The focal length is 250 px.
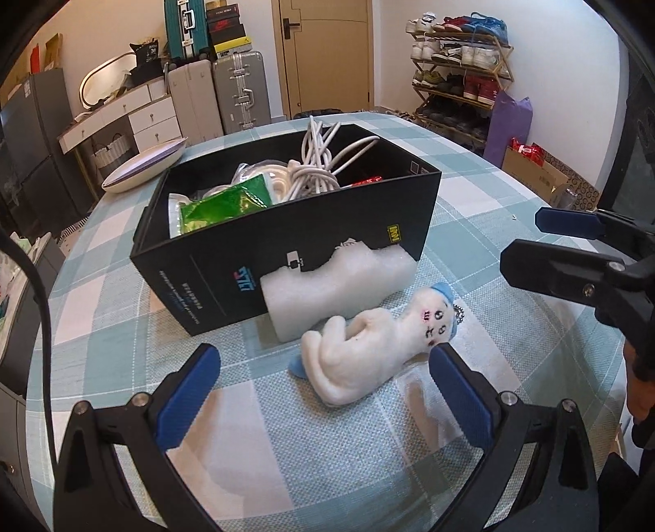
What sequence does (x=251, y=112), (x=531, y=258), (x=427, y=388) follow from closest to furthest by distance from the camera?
(x=531, y=258), (x=427, y=388), (x=251, y=112)

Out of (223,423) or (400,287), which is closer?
(223,423)

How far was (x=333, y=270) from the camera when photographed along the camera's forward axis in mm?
139

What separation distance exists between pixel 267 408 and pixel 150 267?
3.72 inches

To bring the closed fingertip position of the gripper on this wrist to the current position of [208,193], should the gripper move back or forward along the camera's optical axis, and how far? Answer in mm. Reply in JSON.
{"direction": "forward", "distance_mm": 61}

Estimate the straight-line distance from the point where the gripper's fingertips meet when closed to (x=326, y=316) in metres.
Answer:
0.015

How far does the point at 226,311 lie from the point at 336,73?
8.230 ft

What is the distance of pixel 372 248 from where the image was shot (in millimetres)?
156

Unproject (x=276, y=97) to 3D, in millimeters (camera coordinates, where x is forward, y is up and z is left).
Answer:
(1810, 1555, 430)

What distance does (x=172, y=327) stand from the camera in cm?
15.4

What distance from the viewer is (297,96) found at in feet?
6.127

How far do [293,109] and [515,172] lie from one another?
6.255 ft

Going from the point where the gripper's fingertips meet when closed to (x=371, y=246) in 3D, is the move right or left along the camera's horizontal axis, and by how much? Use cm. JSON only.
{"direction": "right", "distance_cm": 2.9}

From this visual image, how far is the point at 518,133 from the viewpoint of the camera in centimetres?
85.7

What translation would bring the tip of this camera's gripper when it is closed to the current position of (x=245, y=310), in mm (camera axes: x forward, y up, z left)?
(20, 11, 49)

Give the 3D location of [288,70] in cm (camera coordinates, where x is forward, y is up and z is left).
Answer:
(165.5, 176.1, 32.3)

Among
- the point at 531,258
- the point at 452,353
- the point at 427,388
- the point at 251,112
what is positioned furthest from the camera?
the point at 251,112

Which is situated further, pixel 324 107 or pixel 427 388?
pixel 324 107

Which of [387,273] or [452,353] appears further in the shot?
[387,273]

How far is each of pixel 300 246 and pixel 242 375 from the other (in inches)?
3.19

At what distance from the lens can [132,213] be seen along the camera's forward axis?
276mm

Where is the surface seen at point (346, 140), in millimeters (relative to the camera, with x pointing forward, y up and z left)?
(212, 123, -20)

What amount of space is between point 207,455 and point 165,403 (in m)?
0.067

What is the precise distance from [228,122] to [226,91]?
0.808 feet

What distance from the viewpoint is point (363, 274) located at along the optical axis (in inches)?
5.39

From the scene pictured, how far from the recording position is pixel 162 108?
3.846 ft

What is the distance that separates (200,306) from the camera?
0.436ft
